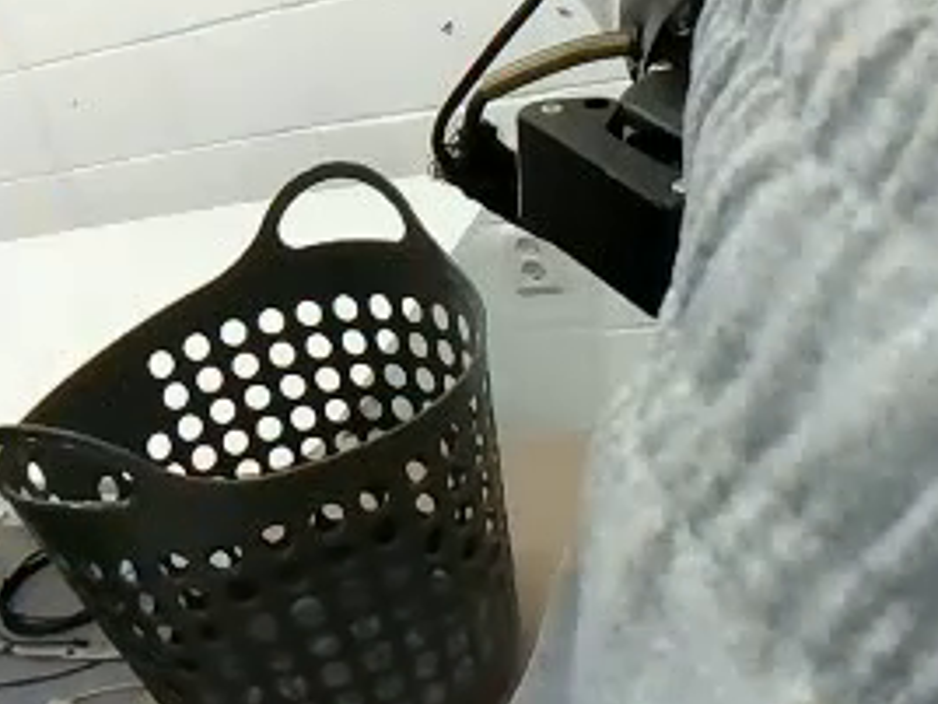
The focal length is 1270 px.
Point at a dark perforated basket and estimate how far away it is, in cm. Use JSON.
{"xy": [260, 488], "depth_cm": 48.2}
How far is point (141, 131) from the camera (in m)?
1.883
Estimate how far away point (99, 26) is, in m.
1.810
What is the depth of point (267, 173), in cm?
186.5
